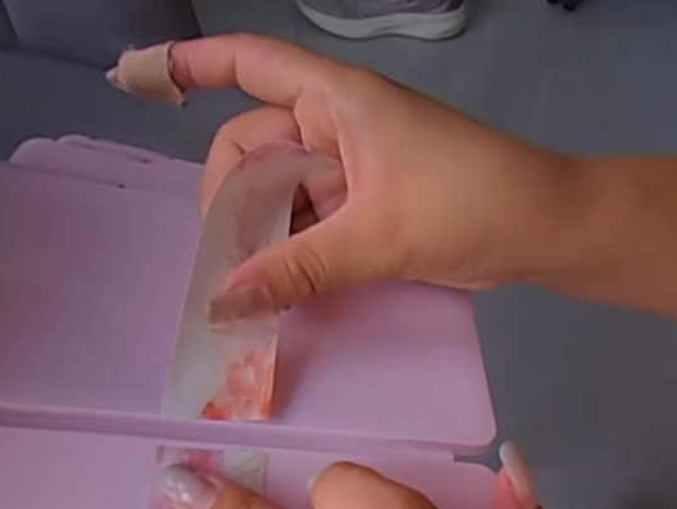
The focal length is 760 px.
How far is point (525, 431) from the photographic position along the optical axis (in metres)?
0.70

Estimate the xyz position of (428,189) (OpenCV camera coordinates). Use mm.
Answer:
(27, -19, 224)

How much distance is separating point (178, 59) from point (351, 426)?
0.13 m

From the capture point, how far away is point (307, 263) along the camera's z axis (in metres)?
0.23

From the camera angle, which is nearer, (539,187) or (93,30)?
(539,187)

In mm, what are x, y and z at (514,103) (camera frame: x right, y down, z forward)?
(328, -278, 1405)

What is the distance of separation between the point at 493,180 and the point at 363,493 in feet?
0.33

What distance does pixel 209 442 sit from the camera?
0.706ft

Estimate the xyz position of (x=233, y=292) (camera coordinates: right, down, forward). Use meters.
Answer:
(-0.030, 0.012, 0.229)

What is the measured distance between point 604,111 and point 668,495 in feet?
3.26

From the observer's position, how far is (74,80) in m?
0.41

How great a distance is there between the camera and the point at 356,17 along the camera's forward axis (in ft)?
3.91

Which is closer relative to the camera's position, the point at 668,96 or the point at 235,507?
the point at 235,507

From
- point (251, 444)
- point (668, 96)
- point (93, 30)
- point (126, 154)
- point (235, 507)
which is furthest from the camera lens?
point (668, 96)

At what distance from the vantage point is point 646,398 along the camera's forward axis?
2.245ft

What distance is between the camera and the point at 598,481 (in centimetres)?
69.0

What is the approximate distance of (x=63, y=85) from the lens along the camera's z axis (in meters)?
0.41

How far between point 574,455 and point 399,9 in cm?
74.6

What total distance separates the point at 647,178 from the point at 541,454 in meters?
0.49

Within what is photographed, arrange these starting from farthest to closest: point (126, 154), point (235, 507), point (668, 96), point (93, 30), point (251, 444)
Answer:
point (668, 96) → point (93, 30) → point (126, 154) → point (251, 444) → point (235, 507)

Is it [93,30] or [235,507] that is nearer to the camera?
[235,507]

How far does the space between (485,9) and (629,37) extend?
0.28 metres

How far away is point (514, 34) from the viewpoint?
4.145 feet
